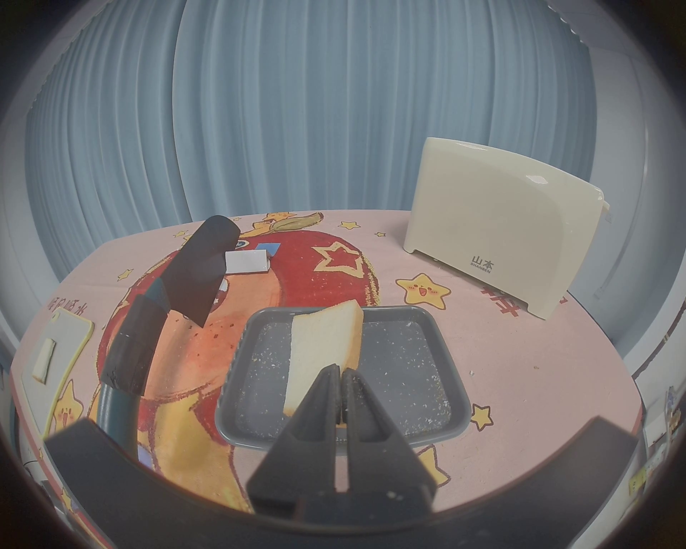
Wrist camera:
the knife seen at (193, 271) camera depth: 14.6 centimetres
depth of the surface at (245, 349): 12.4 centimetres
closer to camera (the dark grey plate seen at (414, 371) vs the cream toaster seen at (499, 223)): The dark grey plate
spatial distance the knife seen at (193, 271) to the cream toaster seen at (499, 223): 31.2 centimetres
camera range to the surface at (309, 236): 30.7 centimetres
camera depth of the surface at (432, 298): 18.8 centimetres
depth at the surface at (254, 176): 77.5 centimetres
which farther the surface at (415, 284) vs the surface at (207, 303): The surface at (415, 284)
